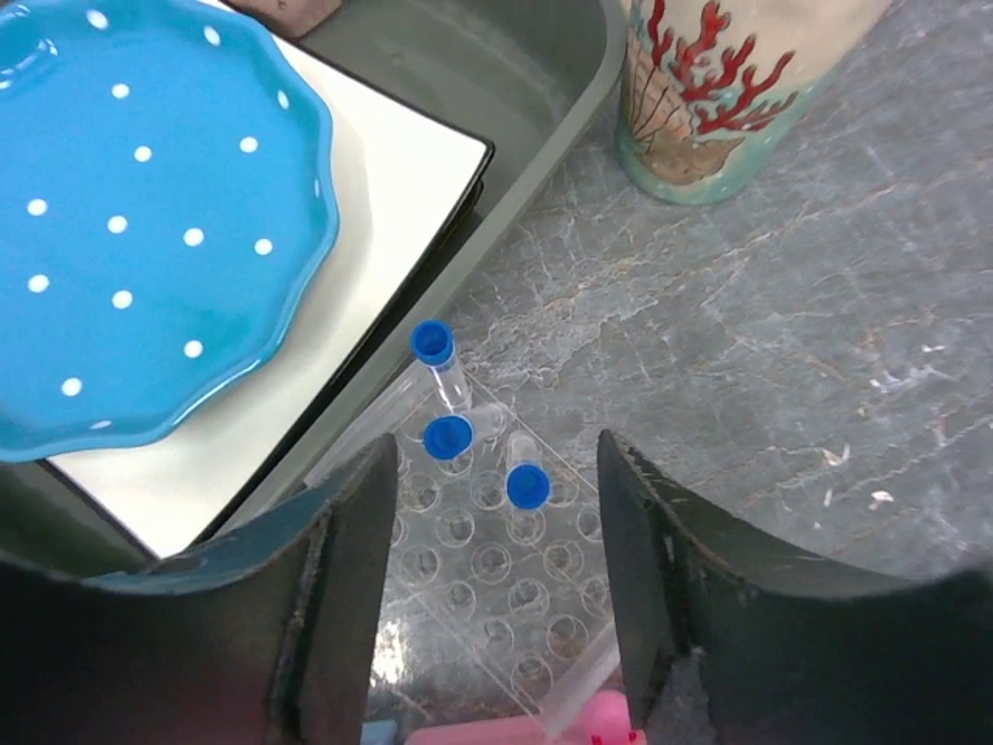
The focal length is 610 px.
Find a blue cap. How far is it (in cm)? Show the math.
Pixel: (432, 340)
Edges: (432, 320), (432, 365)
Size in pixels = 365 - 320 = 45 px
Real size ≈ 1.4 cm
Depth = focal length * real size / size in pixels = 610 * 1.4 / 45 = 19.0 cm
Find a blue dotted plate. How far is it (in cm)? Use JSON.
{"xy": [171, 210], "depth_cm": 24.7}
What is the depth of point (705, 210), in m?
0.302
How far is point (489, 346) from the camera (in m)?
0.283
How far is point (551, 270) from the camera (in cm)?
29.4
